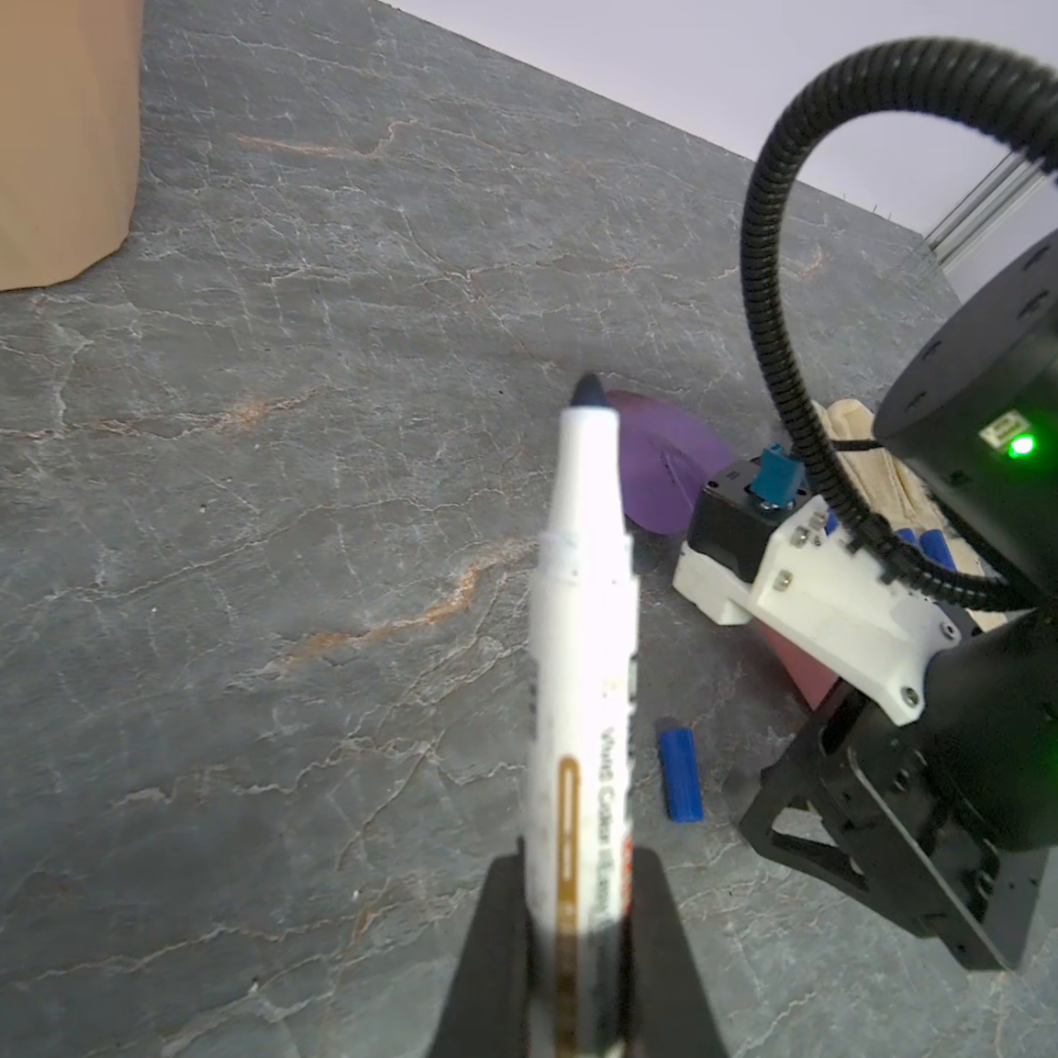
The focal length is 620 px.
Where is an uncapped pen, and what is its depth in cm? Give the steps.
Pixel: (583, 668)
Edges: (534, 737), (628, 739)
Apparent size = sqrt((628 - 534)^2 + (739 - 737)^2) = 94 px
Physical size: about 1.1 cm
Depth = focal length * physical size / apparent size = 620 * 1.1 / 94 = 7.3 cm
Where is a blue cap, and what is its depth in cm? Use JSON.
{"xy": [679, 772], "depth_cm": 26.1}
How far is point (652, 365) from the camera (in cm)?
38.9
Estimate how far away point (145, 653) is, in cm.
20.5
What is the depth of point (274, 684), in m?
0.217
